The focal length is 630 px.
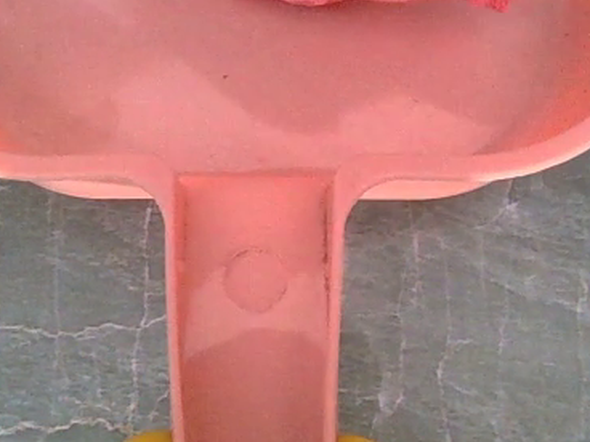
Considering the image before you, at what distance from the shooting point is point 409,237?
5.00 inches

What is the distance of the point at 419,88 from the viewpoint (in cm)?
13.1

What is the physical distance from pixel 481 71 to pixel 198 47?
5.9cm

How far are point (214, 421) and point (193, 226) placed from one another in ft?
0.09

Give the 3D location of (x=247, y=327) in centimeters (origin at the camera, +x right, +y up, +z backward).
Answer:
(-0.7, -1.5, -9.0)

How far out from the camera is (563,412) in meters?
0.12

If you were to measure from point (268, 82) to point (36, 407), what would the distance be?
0.08m

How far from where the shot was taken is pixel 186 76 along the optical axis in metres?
0.13

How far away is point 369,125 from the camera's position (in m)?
0.13

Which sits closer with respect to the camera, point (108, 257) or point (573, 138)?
point (573, 138)

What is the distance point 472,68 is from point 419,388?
66 mm

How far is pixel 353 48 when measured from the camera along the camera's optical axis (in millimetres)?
131

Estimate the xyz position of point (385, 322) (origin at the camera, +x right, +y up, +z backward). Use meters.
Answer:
(0.018, -0.020, -0.124)

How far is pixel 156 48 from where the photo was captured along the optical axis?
0.13 m

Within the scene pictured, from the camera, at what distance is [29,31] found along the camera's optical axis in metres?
0.13

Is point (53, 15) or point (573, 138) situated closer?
point (573, 138)

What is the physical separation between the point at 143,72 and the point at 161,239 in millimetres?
35

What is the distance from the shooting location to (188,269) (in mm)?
91

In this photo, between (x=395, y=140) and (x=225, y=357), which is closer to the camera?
(x=225, y=357)

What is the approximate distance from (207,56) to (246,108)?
14mm

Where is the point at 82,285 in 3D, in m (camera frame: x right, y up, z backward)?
(-0.043, -0.013, -0.123)
